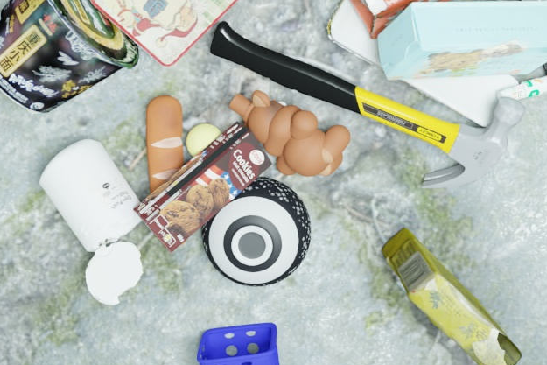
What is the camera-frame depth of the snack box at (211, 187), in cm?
83.3
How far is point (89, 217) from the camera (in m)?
0.82
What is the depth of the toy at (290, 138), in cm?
84.7
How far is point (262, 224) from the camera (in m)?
0.83
